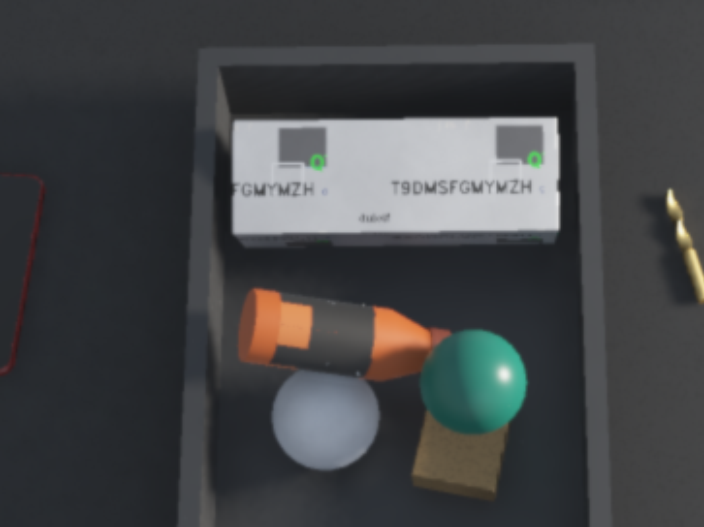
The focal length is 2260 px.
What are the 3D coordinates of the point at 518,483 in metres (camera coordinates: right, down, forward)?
(0.106, 0.140, 1.443)

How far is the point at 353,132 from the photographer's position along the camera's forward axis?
145.1cm

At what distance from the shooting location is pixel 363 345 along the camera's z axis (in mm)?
1390

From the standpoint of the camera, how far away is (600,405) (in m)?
1.384

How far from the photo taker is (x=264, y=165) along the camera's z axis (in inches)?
57.14

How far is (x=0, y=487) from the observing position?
1.466m

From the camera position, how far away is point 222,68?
1.494 metres

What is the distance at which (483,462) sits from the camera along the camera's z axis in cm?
142.5

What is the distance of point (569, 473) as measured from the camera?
1.444 meters

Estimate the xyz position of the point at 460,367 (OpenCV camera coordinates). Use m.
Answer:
(0.065, 0.062, 1.356)

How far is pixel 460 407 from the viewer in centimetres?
135.8
